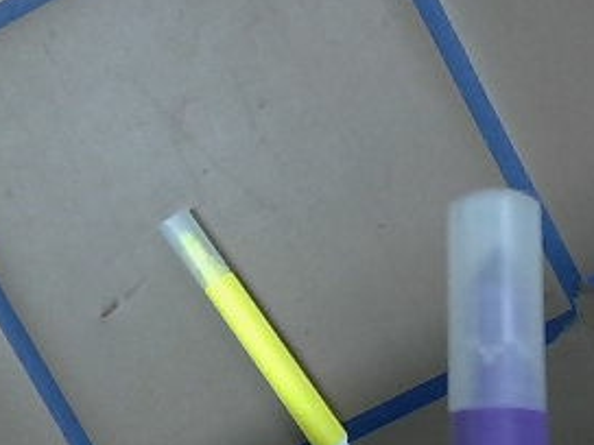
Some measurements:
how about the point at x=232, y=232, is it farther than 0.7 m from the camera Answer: No
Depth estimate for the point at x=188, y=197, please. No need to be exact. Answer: I'd say 0.47 m.
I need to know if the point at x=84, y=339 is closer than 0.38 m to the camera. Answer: No
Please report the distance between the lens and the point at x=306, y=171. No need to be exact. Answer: The depth is 0.46 m.
